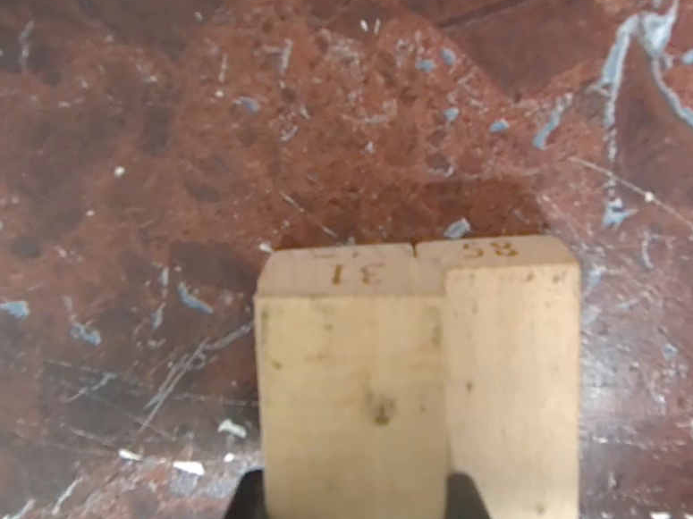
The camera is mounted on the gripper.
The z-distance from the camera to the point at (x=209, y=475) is 12.2 cm.
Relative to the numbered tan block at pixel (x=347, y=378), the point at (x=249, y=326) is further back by 3.1 cm.
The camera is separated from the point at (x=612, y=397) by 11.4 cm.
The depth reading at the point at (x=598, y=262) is 10.6 cm.
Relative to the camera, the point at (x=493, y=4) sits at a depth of 9.3 cm.
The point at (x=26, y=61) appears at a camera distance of 10.0 cm.
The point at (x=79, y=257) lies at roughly 11.0 cm from the camera.
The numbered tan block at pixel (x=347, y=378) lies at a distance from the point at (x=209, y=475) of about 5.4 cm.
